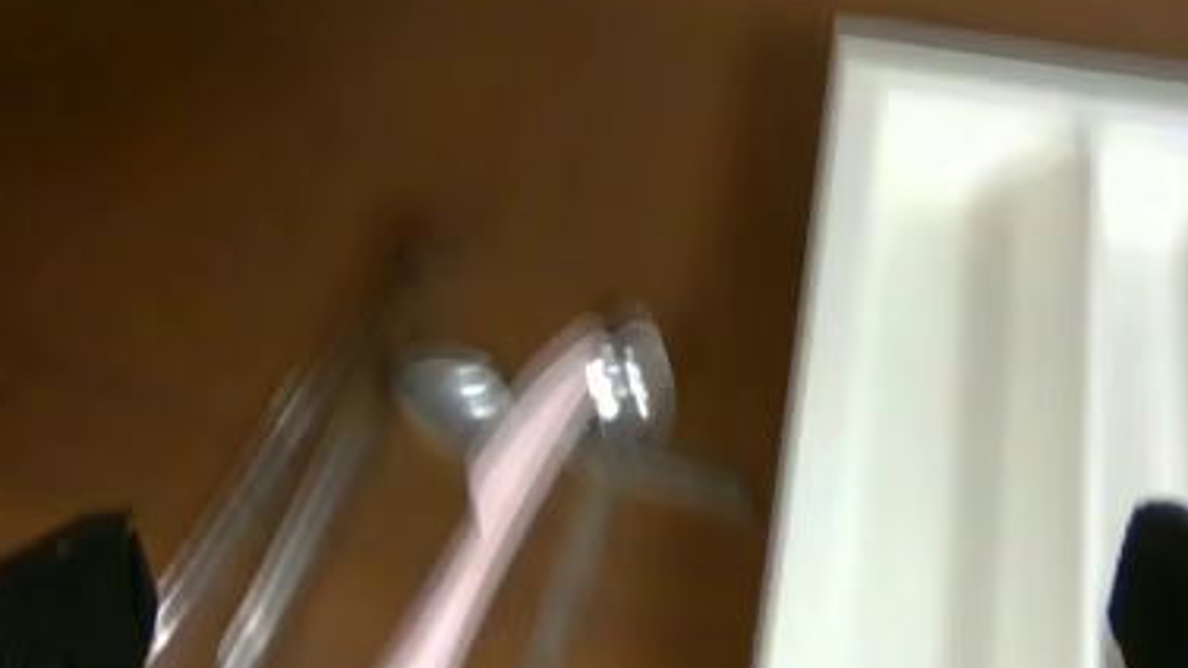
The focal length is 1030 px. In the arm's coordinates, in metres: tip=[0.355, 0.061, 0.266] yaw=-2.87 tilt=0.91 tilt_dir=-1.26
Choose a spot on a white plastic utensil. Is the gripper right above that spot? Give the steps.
White plastic utensil: at (515, 467)
Going straight down, the gripper lands at: (673, 658)
Gap right in the picture: about -0.057 m
Gap up in the picture: about 0.063 m
Picture right, in the arm's axes = (cos(yaw), sin(yaw)) = (cos(-2.87), sin(-2.87)) = (-0.963, -0.268)
Picture up, in the arm's axes = (-sin(yaw), cos(yaw)) = (0.268, -0.963)
Move = gap right * picture right + gap up * picture up = -0.057 * (-0.963, -0.268) + 0.063 * (0.268, -0.963) = (0.072, -0.045) m
Target = tip + move = (0.355, 0.061) + (0.072, -0.045) = (0.427, 0.016) m
Length of the move = sqrt(0.072^2 + (-0.045)^2) = 0.085 m
Lined up (within 0.02 m)? 0.085 >= 0.02, so no
